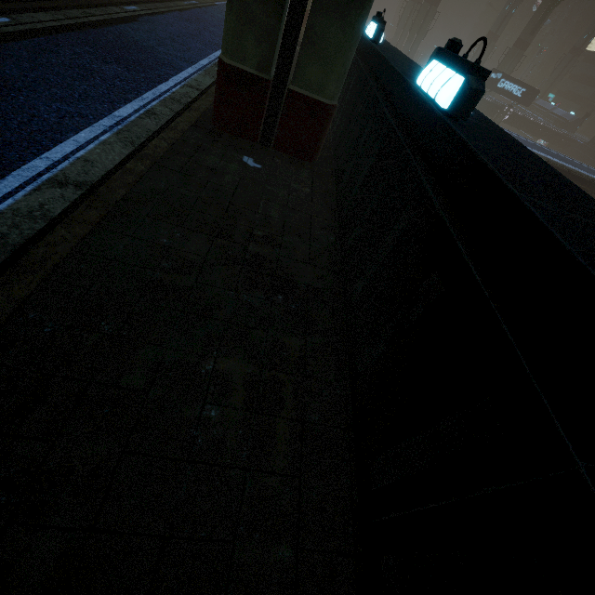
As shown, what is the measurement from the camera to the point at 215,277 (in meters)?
3.28

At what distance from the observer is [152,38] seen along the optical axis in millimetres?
8555

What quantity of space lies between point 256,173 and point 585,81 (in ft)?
300

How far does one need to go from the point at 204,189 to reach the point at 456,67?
10.8ft

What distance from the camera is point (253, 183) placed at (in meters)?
4.91

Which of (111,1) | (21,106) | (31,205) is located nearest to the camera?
(31,205)

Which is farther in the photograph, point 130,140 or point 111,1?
point 111,1

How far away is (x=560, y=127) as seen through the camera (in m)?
49.2

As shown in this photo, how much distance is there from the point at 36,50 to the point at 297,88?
5.03 meters

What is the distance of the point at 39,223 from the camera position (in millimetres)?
3045

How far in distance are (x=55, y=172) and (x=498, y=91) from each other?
53560mm

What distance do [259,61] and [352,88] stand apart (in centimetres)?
253

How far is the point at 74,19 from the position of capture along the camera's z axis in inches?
297

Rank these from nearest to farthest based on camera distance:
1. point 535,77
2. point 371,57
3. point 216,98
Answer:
point 216,98
point 371,57
point 535,77

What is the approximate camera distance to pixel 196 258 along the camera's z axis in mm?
3375

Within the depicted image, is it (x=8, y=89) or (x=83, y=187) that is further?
(x=8, y=89)

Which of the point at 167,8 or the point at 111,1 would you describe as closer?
the point at 111,1

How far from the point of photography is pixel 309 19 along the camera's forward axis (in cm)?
465

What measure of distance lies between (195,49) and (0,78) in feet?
21.5

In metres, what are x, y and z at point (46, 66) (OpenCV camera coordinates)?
(-4.49, -4.14, 5.33)

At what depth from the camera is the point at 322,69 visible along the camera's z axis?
5090 mm

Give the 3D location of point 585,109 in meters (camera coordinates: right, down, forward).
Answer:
(57.12, -37.38, 59.06)

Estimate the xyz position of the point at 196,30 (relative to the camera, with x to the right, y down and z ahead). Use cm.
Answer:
(-377, -998, 1111)
